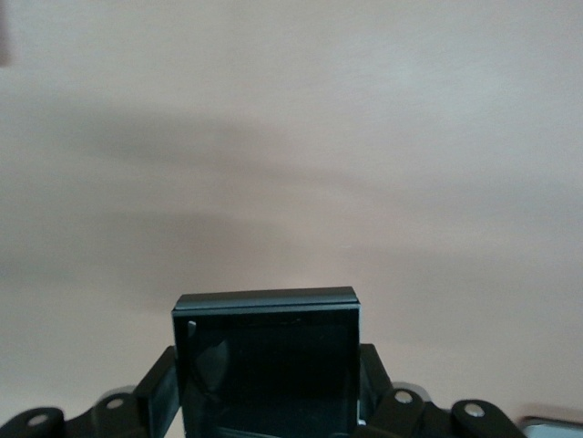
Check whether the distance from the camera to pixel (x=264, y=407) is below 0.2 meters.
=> yes
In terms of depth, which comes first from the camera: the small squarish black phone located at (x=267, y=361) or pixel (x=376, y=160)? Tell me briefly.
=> Pretty sure it's the small squarish black phone located at (x=267, y=361).
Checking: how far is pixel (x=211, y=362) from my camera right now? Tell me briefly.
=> Close to 0.138 meters.
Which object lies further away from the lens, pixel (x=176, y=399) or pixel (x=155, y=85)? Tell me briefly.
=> The more distant is pixel (x=155, y=85).
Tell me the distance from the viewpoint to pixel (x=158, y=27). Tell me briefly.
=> It's about 0.242 meters away.
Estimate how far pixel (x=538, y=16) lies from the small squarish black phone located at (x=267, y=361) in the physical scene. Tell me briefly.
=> 0.292 meters or so.
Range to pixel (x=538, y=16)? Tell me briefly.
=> 0.247 meters from the camera.
